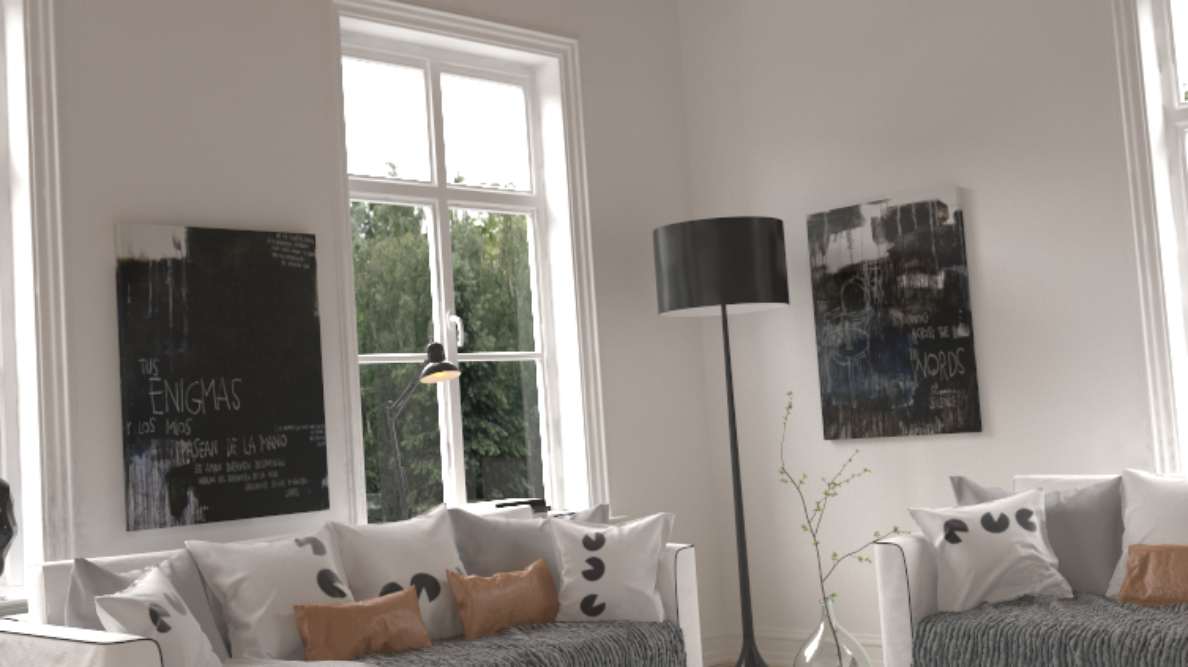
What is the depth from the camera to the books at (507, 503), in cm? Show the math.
Edges: (464, 508), (549, 508)
True size across the line of sight: about 31.4 cm
Size in pixels = 549 - 464 = 85 px
Focal length: about 1400 px
Depth = focal length * true size / size in pixels = 1400 * 31.4 / 85 = 517.2 cm
